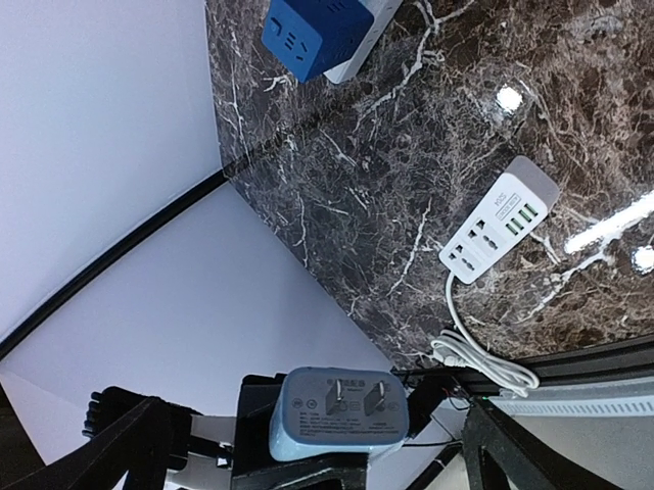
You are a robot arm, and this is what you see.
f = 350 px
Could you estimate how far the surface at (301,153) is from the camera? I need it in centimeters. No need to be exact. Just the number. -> 53
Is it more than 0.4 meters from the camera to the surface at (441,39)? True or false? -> False
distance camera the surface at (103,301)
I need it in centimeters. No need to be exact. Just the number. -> 83
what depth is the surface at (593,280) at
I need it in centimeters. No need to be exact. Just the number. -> 25
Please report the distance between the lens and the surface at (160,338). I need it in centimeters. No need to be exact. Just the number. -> 82
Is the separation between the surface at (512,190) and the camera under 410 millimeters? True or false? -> True
